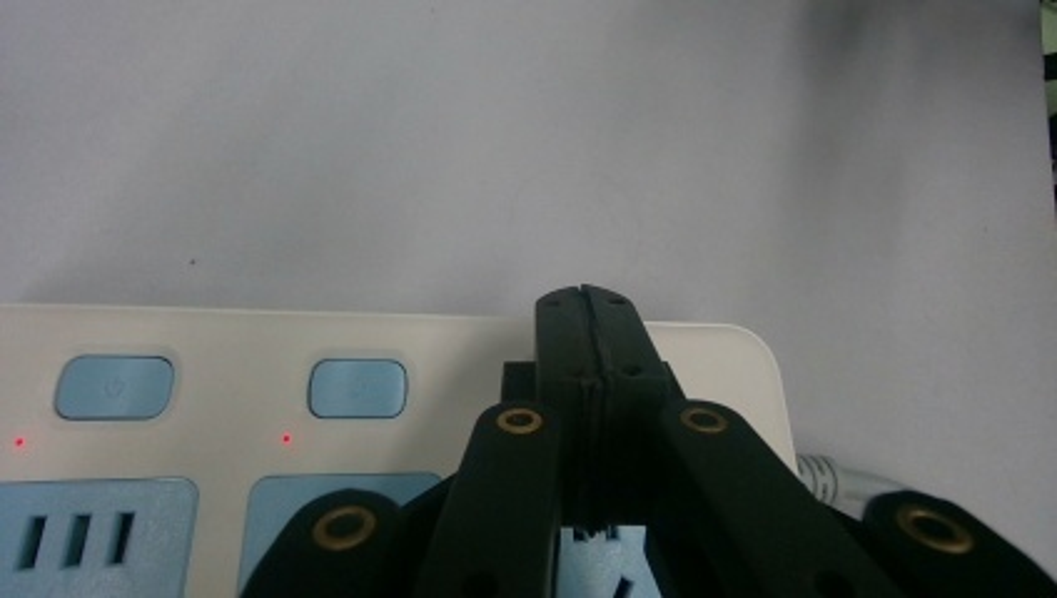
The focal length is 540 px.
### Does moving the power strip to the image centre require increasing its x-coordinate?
yes

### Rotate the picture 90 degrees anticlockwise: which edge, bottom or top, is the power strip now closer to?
bottom

